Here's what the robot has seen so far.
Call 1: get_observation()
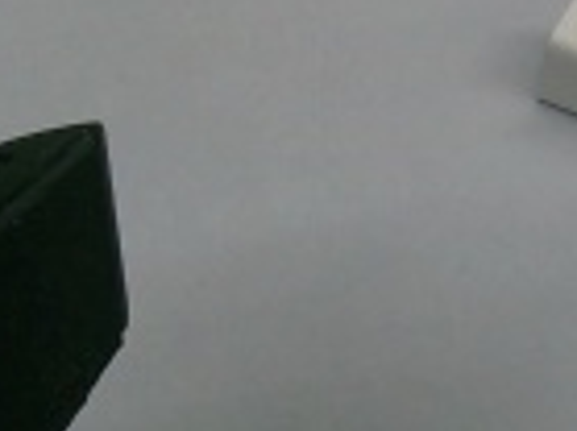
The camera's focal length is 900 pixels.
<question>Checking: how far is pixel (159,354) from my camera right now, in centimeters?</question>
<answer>16.8 cm</answer>
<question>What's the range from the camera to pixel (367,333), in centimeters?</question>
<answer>16.6 cm</answer>
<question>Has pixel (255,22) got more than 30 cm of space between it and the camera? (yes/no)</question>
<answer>no</answer>
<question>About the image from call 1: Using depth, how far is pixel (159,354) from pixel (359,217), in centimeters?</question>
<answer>4.4 cm</answer>
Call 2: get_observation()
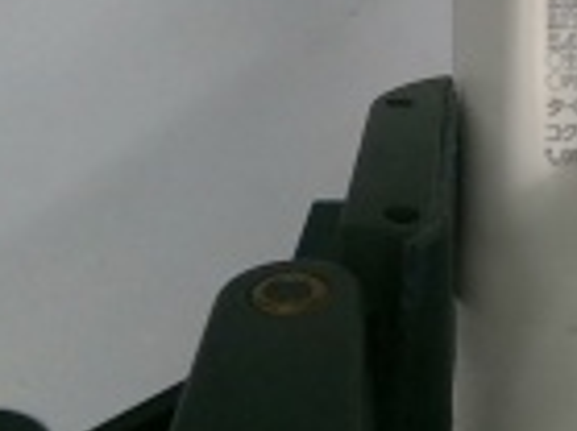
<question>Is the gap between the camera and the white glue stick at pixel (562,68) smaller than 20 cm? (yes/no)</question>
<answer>yes</answer>
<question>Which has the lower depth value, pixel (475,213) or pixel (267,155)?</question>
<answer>pixel (475,213)</answer>
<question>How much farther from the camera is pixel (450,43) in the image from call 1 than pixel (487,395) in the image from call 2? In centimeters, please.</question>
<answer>10.1 cm</answer>
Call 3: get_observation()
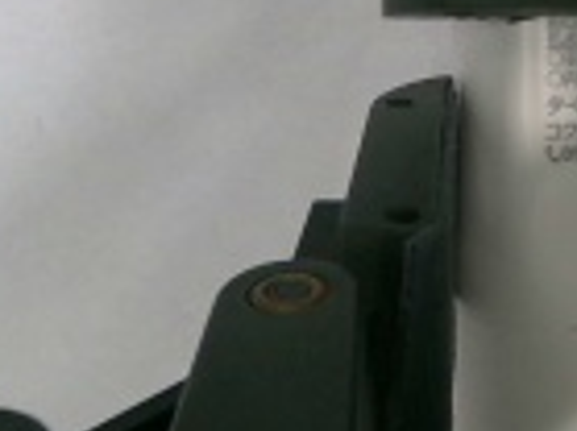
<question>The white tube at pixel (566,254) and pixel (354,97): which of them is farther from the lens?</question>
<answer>pixel (354,97)</answer>
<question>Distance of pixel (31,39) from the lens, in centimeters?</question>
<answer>15.3 cm</answer>
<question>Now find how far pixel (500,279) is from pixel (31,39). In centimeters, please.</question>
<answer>9.2 cm</answer>
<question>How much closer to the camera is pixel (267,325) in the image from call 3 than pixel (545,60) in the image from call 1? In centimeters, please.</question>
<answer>11.0 cm</answer>
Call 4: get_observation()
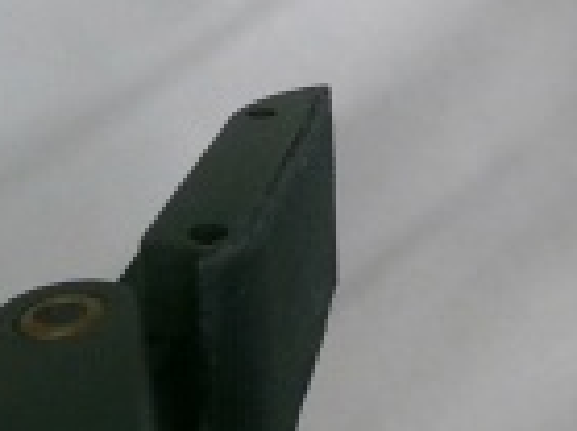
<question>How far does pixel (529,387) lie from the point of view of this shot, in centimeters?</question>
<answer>16.0 cm</answer>
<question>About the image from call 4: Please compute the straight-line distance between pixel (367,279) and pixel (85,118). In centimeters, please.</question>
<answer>5.3 cm</answer>
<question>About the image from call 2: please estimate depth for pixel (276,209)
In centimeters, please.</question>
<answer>17.0 cm</answer>
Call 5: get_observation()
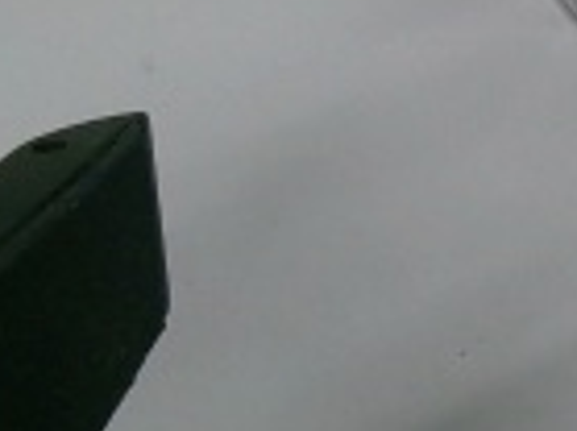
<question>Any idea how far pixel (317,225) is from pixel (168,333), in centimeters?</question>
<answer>3.0 cm</answer>
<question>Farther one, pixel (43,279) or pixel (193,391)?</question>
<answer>pixel (193,391)</answer>
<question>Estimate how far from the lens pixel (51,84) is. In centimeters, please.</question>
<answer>17.7 cm</answer>
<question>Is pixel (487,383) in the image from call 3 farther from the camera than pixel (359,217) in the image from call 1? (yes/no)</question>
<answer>no</answer>
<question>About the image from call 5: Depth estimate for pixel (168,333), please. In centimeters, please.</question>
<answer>15.6 cm</answer>
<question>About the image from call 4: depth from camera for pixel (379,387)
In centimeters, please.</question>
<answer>15.7 cm</answer>
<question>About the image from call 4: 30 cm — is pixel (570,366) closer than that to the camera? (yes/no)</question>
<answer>yes</answer>
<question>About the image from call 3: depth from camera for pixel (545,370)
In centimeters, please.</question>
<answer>9.4 cm</answer>
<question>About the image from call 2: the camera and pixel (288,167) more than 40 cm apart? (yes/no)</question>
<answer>no</answer>
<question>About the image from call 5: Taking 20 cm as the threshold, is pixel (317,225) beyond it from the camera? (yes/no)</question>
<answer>no</answer>
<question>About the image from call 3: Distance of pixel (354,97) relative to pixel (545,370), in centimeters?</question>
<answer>7.5 cm</answer>
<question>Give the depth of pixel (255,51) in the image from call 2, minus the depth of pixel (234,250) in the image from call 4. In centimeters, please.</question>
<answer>10.1 cm</answer>
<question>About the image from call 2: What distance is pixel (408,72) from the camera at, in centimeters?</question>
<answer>16.6 cm</answer>
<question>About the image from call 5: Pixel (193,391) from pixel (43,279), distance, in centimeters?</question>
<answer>7.7 cm</answer>
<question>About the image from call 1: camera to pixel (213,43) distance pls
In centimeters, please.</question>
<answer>20.5 cm</answer>
